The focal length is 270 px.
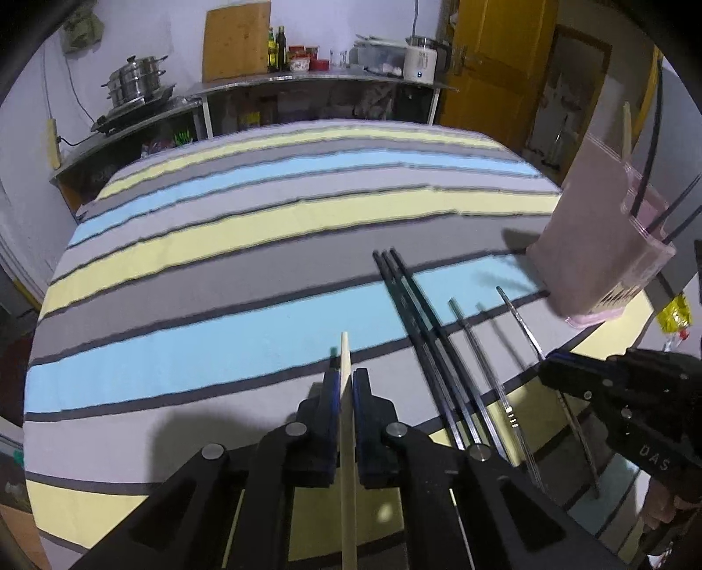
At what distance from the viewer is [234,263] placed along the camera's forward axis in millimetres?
184

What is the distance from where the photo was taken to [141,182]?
0.26 meters

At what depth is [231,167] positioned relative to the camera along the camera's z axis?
271 millimetres

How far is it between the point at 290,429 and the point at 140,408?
4.50 inches

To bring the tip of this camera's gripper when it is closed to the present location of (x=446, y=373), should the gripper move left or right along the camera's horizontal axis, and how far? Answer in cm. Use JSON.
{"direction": "right", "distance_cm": 5.8}

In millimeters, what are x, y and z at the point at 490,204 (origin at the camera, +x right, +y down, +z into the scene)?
(165, -119, 265)

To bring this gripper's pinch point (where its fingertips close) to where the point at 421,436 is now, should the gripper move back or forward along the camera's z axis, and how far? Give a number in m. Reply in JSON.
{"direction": "back", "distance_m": 0.055}

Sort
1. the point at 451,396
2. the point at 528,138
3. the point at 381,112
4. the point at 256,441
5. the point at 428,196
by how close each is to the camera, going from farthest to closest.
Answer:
1. the point at 528,138
2. the point at 381,112
3. the point at 428,196
4. the point at 451,396
5. the point at 256,441

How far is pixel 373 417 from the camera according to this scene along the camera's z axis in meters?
0.09

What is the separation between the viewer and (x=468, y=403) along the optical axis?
0.453ft

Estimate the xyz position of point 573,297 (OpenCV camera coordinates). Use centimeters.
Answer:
(19.3, -0.8, 17.1)

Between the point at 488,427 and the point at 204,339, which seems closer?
the point at 488,427

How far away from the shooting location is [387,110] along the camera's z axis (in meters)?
1.21

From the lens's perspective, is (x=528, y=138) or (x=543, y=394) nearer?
(x=543, y=394)

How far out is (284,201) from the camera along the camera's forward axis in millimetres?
230

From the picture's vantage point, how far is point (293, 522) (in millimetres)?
98

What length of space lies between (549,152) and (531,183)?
12.297ft

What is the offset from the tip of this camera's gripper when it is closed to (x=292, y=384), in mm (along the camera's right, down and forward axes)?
(-29, 7, 9)

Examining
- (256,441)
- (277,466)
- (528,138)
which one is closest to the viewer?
(277,466)

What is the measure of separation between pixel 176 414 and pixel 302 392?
7.6 cm

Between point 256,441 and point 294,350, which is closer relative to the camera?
point 256,441

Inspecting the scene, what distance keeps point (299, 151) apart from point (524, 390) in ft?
1.14

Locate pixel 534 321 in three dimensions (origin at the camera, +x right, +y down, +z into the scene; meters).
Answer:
(0.146, 0.011, 0.174)

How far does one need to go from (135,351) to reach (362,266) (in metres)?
0.17

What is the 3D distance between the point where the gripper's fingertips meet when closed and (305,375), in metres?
0.03

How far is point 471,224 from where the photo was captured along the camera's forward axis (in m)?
0.23

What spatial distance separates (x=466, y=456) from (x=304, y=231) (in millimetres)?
190
